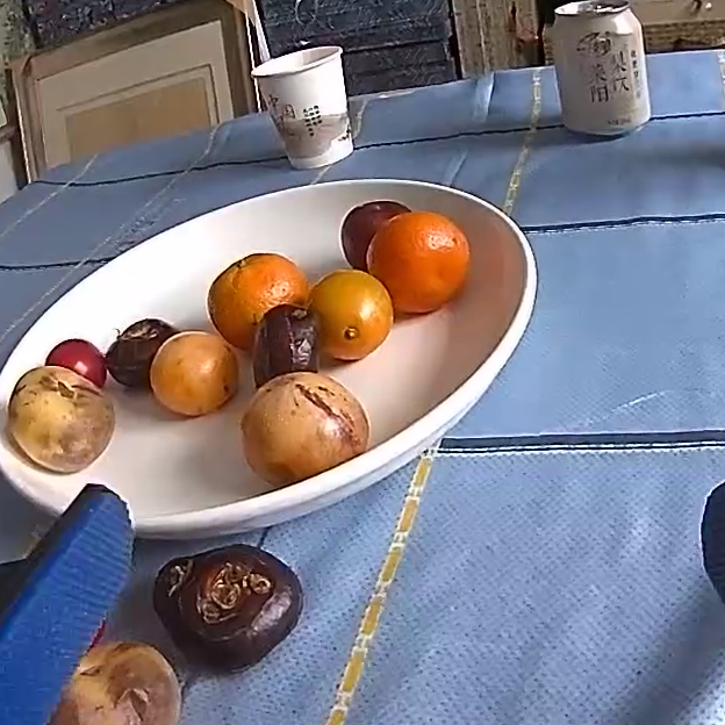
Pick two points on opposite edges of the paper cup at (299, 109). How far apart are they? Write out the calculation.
Actual size ≈ 6.3 cm
Edges: (267, 114), (348, 104)
Size in the image = √((348 - 267)² + (114 - 104)²) = 82 px
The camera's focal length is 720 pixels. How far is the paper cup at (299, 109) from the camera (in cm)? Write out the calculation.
Depth = focal length × actual size / size in the image = 720 × 6.3 / 82 = 55.3 cm
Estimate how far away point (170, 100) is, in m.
1.38
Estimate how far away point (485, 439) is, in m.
0.26
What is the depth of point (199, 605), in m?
0.19
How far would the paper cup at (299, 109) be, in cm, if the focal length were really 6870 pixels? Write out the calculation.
Depth = focal length × actual size / size in the image = 6870 × 6.3 / 82 = 527.8 cm
